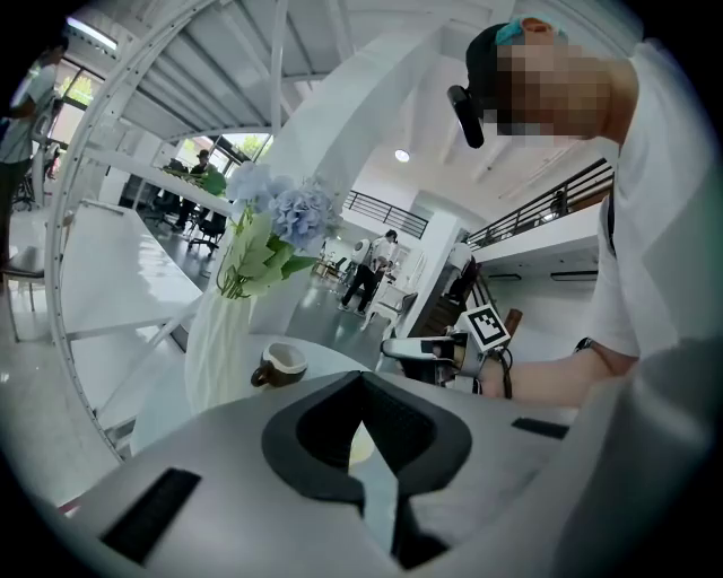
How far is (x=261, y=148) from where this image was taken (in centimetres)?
353.5

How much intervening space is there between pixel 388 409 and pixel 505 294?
15.253 ft

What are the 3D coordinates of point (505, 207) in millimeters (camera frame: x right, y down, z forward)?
(4799, -2716, 4364)

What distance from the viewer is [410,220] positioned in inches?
210.14

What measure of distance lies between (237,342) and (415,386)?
176 mm

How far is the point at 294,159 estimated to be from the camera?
381 mm

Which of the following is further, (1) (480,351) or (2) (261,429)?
(1) (480,351)

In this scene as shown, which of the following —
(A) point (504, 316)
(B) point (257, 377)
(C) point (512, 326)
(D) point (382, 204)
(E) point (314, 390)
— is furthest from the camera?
(D) point (382, 204)

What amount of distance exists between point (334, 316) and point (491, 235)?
4256mm

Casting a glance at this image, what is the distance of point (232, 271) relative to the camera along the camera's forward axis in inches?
5.31

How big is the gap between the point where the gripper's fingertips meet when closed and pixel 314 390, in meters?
0.044

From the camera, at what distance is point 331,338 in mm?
1856

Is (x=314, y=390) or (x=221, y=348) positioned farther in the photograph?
(x=221, y=348)

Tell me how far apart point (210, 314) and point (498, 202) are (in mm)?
6977

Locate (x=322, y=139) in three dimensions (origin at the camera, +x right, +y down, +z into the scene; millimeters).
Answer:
(-104, -403, 368)

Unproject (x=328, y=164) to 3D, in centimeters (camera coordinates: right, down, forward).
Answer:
(-9.0, -33.8, 40.0)

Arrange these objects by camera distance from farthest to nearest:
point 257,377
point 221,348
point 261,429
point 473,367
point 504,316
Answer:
point 504,316
point 257,377
point 473,367
point 221,348
point 261,429

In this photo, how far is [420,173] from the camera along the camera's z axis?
4891 mm

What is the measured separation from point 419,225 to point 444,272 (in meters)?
3.792

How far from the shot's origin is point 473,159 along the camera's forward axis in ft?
12.693

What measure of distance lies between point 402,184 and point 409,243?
2.050m

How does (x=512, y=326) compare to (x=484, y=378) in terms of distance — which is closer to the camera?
(x=484, y=378)

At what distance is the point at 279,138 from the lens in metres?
0.388

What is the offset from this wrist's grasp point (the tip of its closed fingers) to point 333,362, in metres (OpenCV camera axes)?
(-0.094, 0.180, 0.394)

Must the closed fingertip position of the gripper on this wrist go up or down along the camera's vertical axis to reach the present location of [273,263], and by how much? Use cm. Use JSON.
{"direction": "up", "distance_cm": 7.4}

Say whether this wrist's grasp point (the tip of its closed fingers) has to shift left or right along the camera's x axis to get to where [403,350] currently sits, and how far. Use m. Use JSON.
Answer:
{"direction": "right", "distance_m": 0.054}

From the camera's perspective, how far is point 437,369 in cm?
24.3
